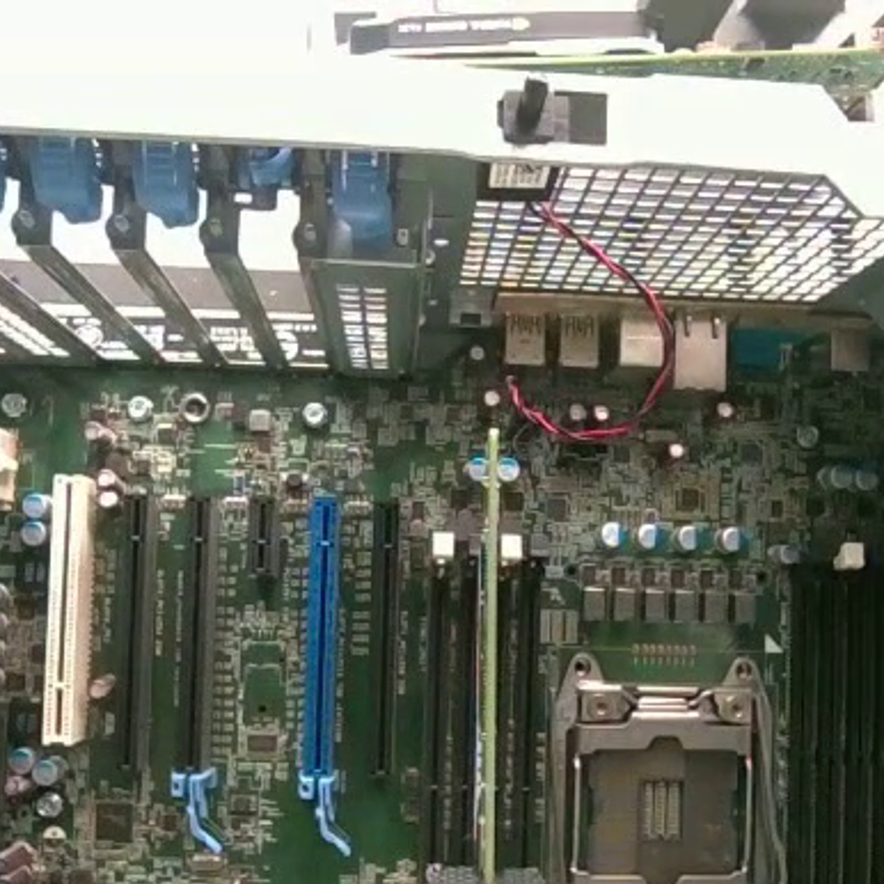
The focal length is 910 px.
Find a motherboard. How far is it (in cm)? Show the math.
Pixel: (278, 596)
Opposite edges: (5, 724), (792, 683)
Apparent span = √((792 - 5)² + (724 - 683)²) = 788 px
True span ≈ 26.5 cm
Depth = focal length × true span / apparent span = 910 × 26.5 / 788 = 30.6 cm
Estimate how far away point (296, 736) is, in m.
0.301
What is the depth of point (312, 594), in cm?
29.5
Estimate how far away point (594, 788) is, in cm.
30.3
